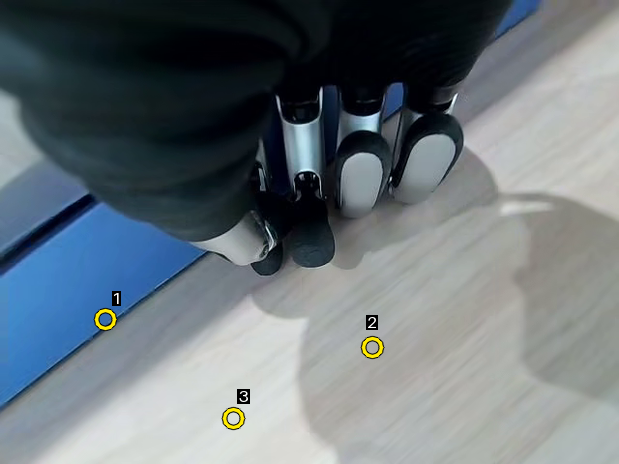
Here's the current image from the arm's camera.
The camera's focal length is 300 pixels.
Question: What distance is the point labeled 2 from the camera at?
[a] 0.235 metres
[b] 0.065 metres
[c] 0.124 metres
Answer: [c] 0.124 metres

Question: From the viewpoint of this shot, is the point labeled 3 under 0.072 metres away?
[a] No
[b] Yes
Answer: [a] No

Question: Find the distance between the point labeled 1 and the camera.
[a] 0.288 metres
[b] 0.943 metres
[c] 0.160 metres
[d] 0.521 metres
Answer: [c] 0.160 metres

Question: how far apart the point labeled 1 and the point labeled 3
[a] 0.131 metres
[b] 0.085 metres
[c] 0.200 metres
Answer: [b] 0.085 metres

